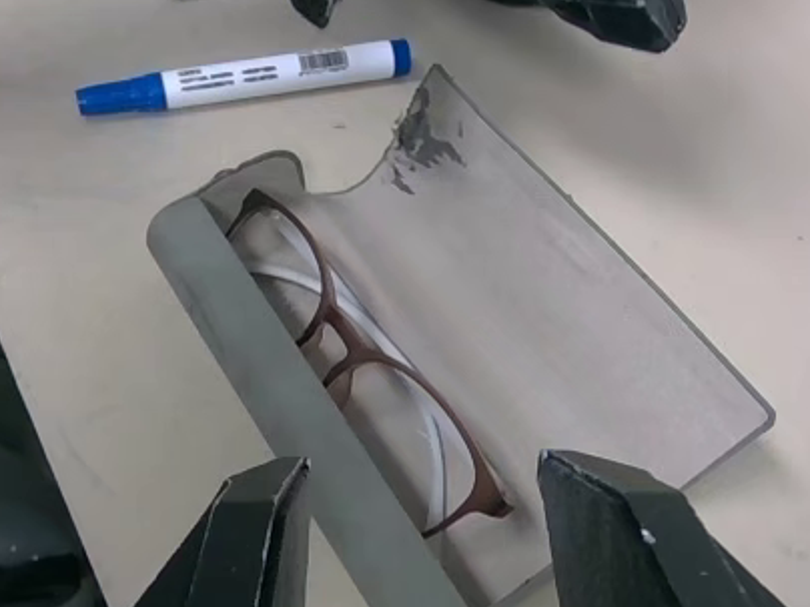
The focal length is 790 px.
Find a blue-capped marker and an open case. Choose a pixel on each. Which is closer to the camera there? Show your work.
Blue-capped marker: at (241, 75), depth ≈ 27.9 cm
Open case: at (504, 361), depth ≈ 23.7 cm
Comparison: 23.7 < 27.9
Closer to the camera: open case
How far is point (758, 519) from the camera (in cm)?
22.4
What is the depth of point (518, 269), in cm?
24.7
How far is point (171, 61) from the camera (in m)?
0.299
